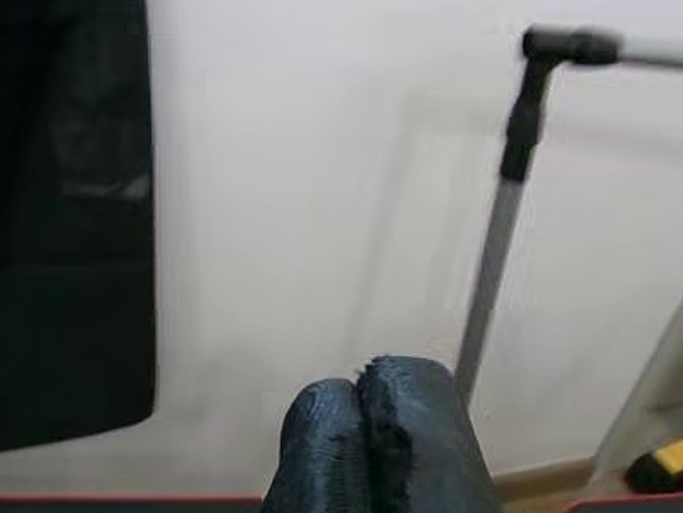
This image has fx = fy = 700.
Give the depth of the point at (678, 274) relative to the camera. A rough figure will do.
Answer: Somewhere near 94 centimeters.
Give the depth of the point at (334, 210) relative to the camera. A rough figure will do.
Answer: Somewhere near 70 centimeters.
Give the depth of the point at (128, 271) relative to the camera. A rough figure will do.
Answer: Somewhere near 60 centimeters.
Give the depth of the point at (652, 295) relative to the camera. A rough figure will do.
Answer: Somewhere near 94 centimeters.
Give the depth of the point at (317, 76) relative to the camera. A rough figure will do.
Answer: Somewhere near 61 centimeters.
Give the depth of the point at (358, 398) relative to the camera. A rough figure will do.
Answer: Somewhere near 9 centimeters.
